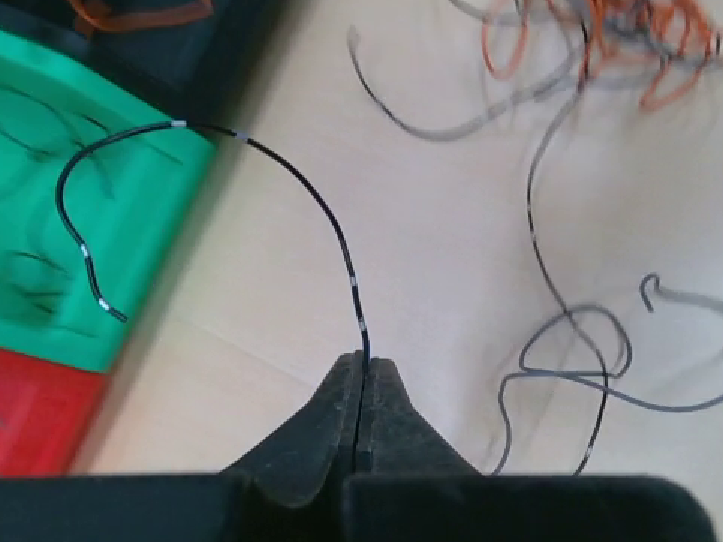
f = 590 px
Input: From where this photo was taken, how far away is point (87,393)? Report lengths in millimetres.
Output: about 273 mm
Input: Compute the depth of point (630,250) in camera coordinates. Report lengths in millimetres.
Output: about 256 mm
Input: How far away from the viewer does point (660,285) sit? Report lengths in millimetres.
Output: about 250 mm
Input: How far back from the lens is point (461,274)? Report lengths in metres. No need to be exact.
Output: about 0.27 m
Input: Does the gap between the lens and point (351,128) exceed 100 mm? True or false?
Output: true
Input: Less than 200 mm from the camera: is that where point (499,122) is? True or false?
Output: false
